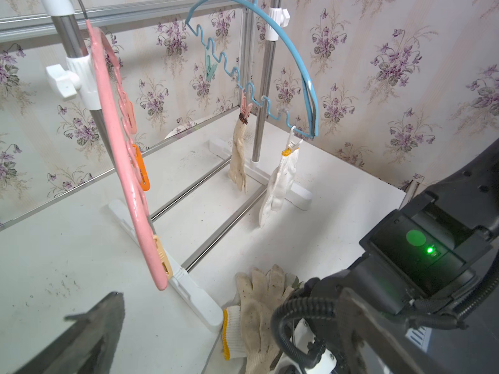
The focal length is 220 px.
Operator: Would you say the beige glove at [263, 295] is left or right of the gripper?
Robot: right
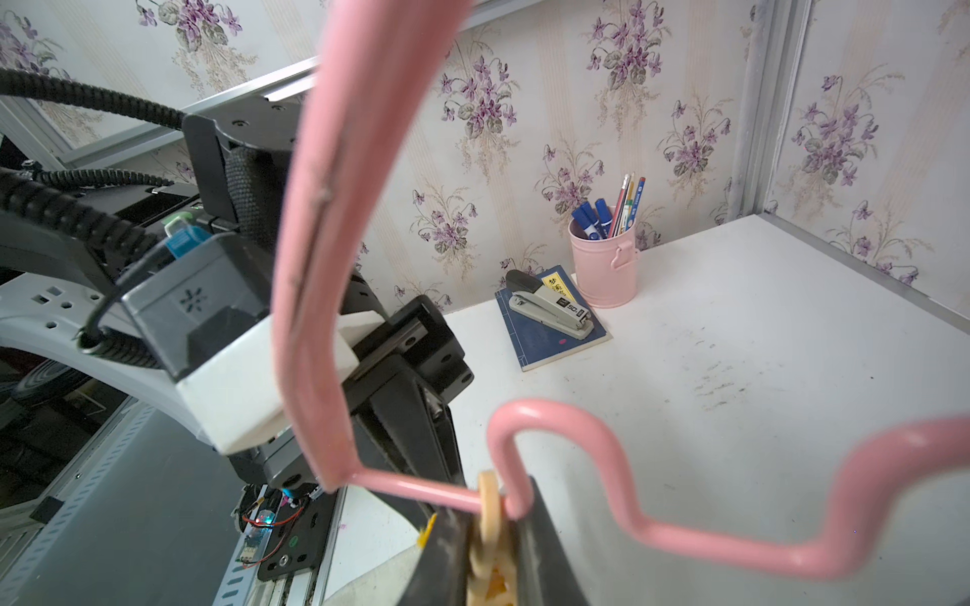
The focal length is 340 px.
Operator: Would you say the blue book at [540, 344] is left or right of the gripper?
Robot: right
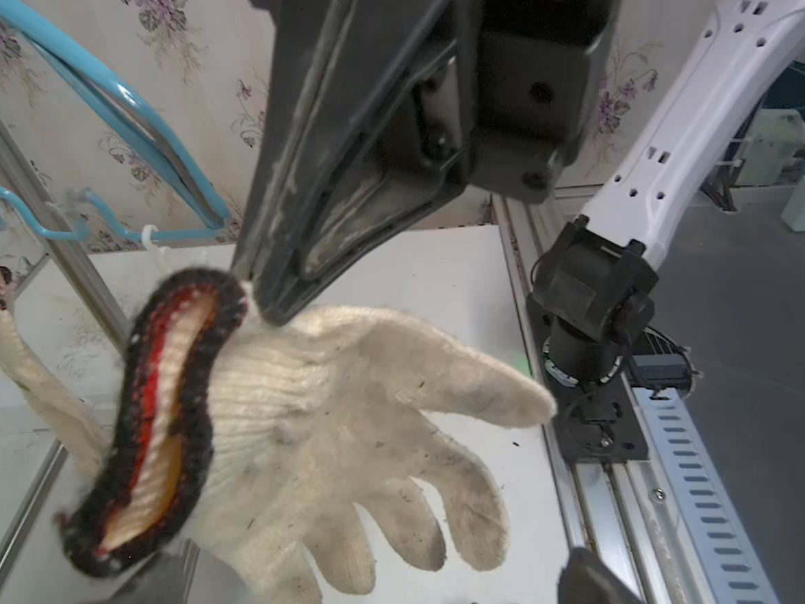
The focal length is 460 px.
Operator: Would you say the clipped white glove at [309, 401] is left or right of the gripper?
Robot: left
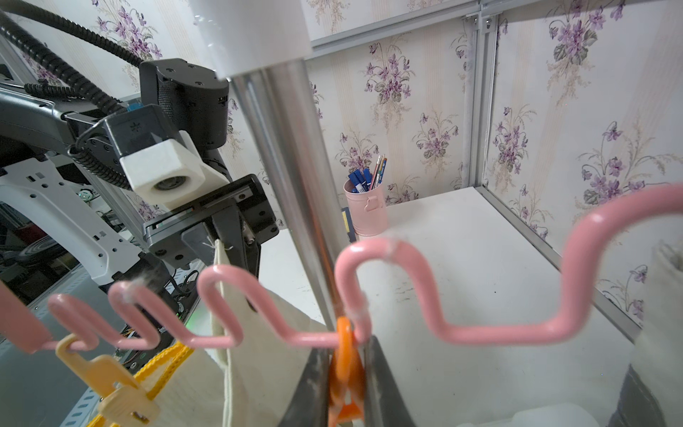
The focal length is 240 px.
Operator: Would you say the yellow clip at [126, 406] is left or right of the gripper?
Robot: left
